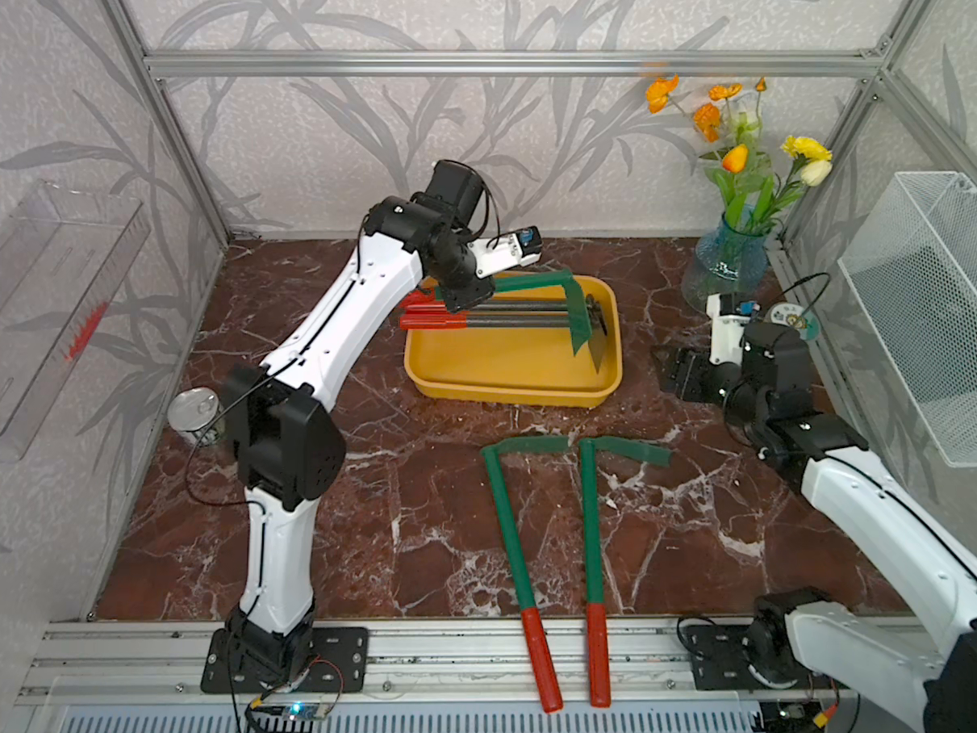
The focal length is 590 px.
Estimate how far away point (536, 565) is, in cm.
82.5
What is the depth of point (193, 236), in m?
1.181
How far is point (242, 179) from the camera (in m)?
1.164
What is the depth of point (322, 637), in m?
0.761
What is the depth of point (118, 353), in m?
0.933
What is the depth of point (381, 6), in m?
0.916
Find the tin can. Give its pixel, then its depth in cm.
(196, 412), 91.9 cm
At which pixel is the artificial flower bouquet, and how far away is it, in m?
(753, 190), 0.958 m
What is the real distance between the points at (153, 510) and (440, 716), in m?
0.500
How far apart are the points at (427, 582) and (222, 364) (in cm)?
52.0
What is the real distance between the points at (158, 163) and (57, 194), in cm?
28.3
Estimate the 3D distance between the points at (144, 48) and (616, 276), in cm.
91.7
